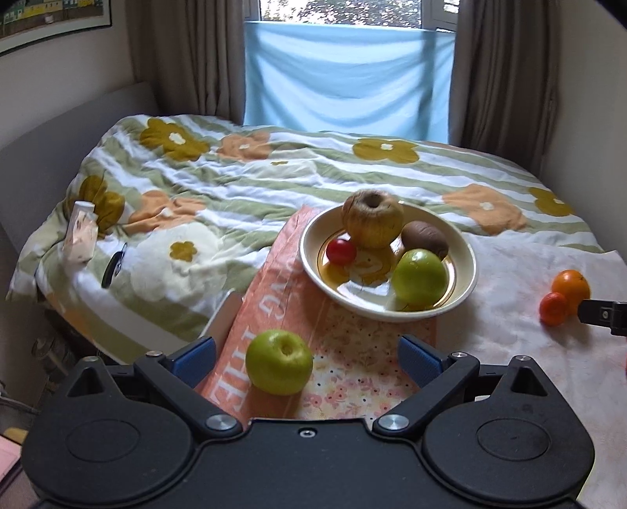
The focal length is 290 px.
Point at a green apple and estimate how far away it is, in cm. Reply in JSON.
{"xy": [279, 361], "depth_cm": 20.1}
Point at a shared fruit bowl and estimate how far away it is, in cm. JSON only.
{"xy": [360, 287], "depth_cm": 30.1}
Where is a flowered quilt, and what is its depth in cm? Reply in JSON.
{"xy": [199, 195], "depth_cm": 89.0}
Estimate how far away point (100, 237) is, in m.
0.729
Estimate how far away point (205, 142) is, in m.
1.144
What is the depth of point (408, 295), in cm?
25.6
